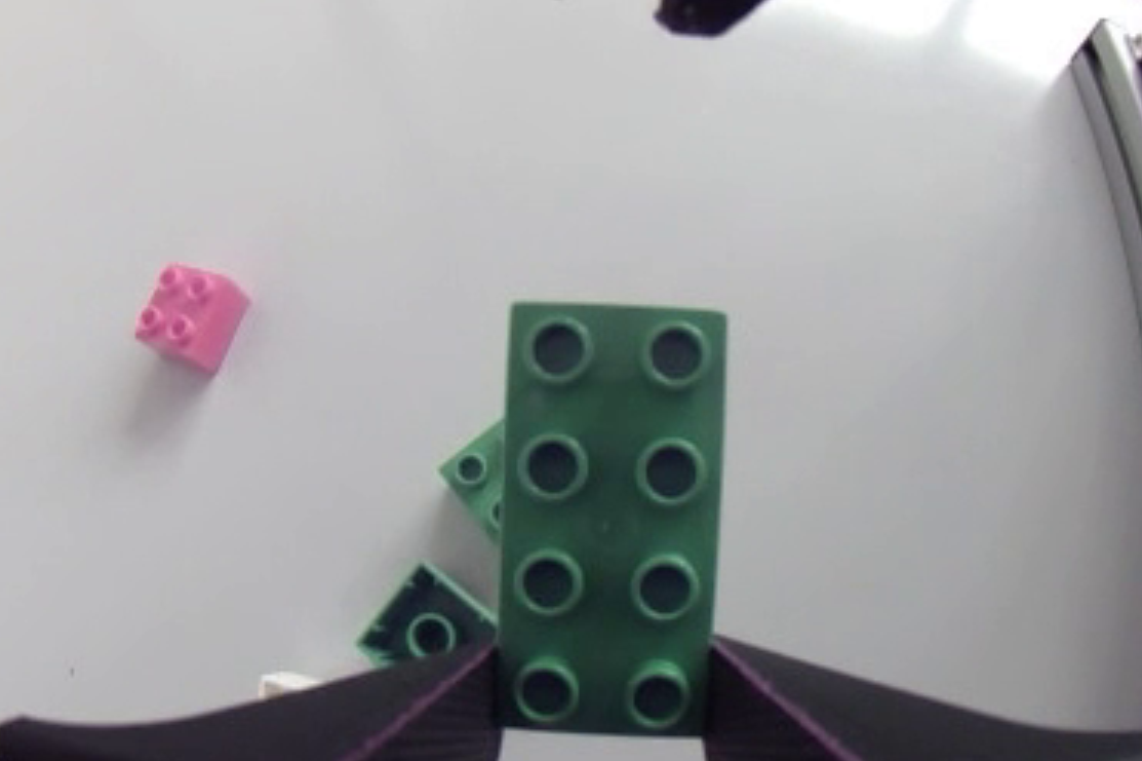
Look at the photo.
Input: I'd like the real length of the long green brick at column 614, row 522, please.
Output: Maybe 2.3 inches.
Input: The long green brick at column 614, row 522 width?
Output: Roughly 1.1 inches.
